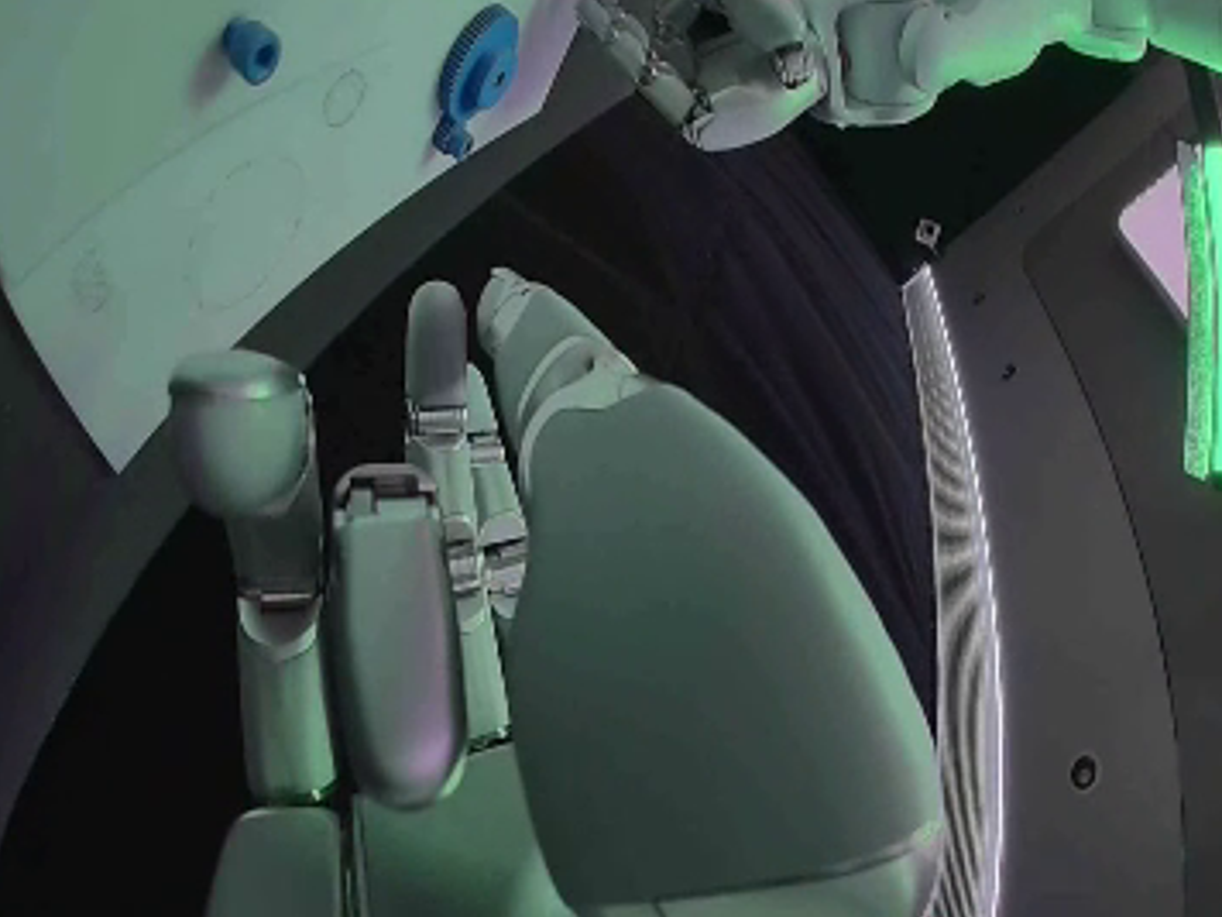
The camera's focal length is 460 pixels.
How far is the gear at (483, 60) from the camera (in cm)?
22.9
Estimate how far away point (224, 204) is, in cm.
13.1
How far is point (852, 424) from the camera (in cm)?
144.5
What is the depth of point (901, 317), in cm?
244.3
